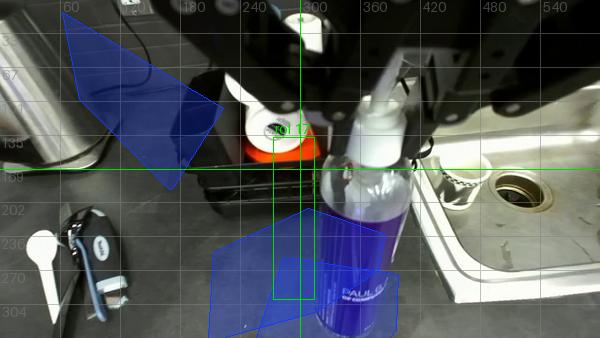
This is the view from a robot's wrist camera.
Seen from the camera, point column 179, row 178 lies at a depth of 20.1 inches.
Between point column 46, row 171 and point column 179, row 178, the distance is 8.9 inches.
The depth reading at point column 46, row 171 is 21.5 inches.
